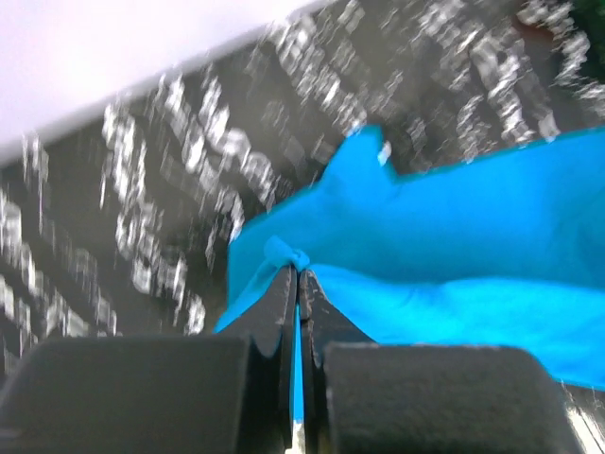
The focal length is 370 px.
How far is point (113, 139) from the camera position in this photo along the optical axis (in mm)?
415

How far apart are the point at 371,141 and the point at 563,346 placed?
0.950 ft

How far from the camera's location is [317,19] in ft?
1.484

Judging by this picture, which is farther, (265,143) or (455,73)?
(455,73)

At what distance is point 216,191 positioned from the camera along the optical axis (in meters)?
0.424

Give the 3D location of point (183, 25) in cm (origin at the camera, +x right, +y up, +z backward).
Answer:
(-12.4, 21.2, -37.7)

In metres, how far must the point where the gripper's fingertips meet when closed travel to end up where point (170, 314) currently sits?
0.307

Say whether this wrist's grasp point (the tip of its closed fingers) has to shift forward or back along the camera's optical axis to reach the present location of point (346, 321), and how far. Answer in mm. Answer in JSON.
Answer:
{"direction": "back", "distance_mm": 58}

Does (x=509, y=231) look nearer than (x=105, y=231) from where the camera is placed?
No

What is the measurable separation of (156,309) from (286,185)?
0.664 feet

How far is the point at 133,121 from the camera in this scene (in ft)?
1.373

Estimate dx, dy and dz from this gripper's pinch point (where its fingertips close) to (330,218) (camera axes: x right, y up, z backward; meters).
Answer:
(0.032, 0.034, -0.273)

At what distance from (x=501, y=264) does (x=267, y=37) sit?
39.2cm

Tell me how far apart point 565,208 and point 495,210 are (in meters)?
0.086

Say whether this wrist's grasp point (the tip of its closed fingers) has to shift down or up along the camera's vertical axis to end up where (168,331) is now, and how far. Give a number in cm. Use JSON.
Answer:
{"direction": "down", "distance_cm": 9.3}

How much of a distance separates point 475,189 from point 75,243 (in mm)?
471

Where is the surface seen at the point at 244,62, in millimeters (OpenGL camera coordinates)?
(-71, 200, -438)

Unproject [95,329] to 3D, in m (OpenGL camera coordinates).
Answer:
(-0.227, -0.108, -0.399)

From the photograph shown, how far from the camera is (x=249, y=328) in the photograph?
8.5cm

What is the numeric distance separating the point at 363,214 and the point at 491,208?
16.3cm

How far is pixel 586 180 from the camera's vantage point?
0.450 metres

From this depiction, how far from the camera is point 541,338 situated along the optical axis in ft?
1.126

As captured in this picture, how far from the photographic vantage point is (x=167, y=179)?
16.48 inches

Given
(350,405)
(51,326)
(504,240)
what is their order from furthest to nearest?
(504,240) > (51,326) > (350,405)

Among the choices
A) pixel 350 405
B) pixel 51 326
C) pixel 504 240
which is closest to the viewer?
pixel 350 405

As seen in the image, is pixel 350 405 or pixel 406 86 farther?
pixel 406 86

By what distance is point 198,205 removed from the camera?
1.379 ft
